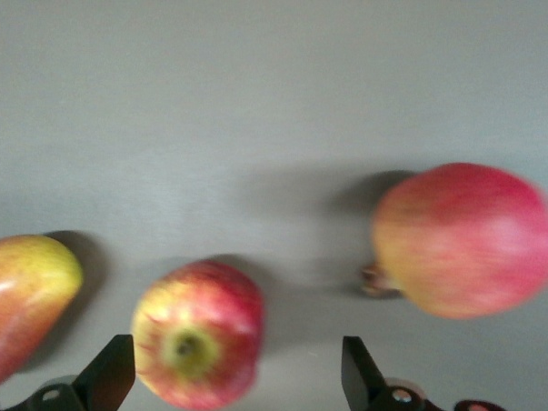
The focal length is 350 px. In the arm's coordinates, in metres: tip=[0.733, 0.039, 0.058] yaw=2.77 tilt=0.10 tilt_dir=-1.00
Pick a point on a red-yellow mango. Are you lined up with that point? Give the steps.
Red-yellow mango: pixel (12, 305)
Spot straight below the gripper: (237, 355)
Error right in the picture ≈ -0.124 m
Error up in the picture ≈ 0.018 m
Picture right, in the arm's axes = (cos(yaw), sin(yaw)) = (cos(2.77), sin(2.77)) = (-0.932, 0.363)
Picture up, in the arm's axes = (-sin(yaw), cos(yaw)) = (-0.363, -0.932)
Move = error right × picture right + error up × picture up = -0.124 × (-0.932, 0.363) + 0.018 × (-0.363, -0.932) = (0.109, -0.062) m
Goal = tip + move = (0.733, 0.039) + (0.109, -0.062) = (0.842, -0.023) m
Length of the move = √(0.109² + (-0.062)²) = 0.125 m
Lined up (within 0.02 m)? 0.125 ≥ 0.02, so no
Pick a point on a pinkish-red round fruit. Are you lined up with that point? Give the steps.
Pinkish-red round fruit: pixel (462, 241)
Spot straight below the gripper: (237, 355)
Error right in the picture ≈ 0.095 m
Error up in the picture ≈ 0.053 m
Picture right, in the arm's axes = (cos(yaw), sin(yaw)) = (cos(2.77), sin(2.77)) = (-0.932, 0.363)
Picture up, in the arm's axes = (-sin(yaw), cos(yaw)) = (-0.363, -0.932)
Move = error right × picture right + error up × picture up = 0.095 × (-0.932, 0.363) + 0.053 × (-0.363, -0.932) = (-0.108, -0.015) m
Goal = tip + move = (0.733, 0.039) + (-0.108, -0.015) = (0.625, 0.024) m
Length of the move = √((-0.108)² + (-0.015)²) = 0.109 m
Lined up (within 0.02 m)? 0.109 ≥ 0.02, so no
